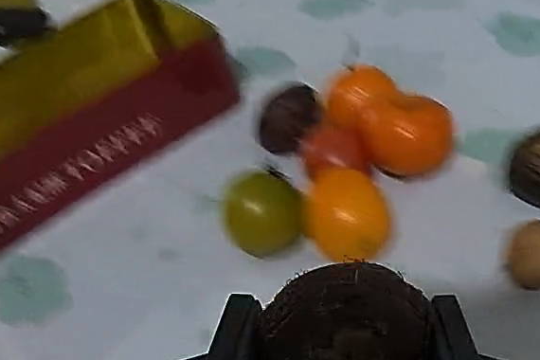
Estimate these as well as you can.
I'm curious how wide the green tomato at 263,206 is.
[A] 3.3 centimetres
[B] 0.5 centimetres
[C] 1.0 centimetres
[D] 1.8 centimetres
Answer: [A]
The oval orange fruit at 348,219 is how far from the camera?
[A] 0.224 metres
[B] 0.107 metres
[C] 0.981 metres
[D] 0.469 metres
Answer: [A]
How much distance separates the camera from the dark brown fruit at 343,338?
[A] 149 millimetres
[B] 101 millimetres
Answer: [B]
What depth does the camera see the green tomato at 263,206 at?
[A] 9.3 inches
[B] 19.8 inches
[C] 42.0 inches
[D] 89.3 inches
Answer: [A]
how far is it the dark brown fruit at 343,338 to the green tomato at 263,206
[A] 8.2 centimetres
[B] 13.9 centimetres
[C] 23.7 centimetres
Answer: [B]
